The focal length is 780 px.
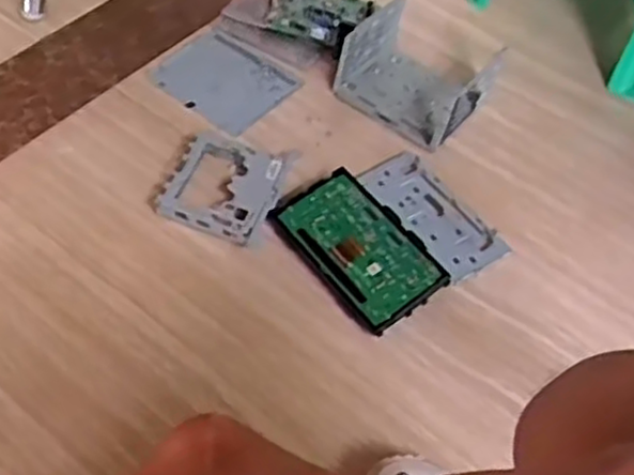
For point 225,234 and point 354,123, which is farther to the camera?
point 354,123

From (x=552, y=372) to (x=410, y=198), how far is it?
0.872 feet

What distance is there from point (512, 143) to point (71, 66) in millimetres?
619

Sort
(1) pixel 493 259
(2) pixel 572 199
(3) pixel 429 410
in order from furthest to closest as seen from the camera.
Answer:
(2) pixel 572 199 → (1) pixel 493 259 → (3) pixel 429 410

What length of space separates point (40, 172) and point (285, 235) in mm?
327

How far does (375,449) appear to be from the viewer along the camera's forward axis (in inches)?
32.48

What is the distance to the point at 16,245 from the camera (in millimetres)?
904

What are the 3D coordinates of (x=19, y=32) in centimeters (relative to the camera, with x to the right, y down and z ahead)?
(-42.4, -29.2, 109.6)

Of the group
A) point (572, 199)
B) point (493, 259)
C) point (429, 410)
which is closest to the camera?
point (429, 410)

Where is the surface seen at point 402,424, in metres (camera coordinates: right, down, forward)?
(0.092, 0.202, 0.847)

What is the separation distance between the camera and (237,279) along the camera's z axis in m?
0.912

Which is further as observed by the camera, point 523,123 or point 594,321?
point 523,123

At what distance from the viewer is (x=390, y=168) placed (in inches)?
40.08

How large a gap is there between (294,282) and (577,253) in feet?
1.194

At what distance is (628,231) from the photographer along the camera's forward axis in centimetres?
105.0

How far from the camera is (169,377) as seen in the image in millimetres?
826

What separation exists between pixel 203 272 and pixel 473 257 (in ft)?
1.057

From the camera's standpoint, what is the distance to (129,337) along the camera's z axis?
2.804 feet

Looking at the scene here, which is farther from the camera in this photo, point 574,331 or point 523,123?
point 523,123

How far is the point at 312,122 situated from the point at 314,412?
16.36 inches

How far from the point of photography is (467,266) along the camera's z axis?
94.9 centimetres

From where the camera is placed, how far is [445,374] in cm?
88.1

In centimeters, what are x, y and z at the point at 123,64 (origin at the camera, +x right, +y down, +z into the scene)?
(-27.3, -24.3, 109.2)
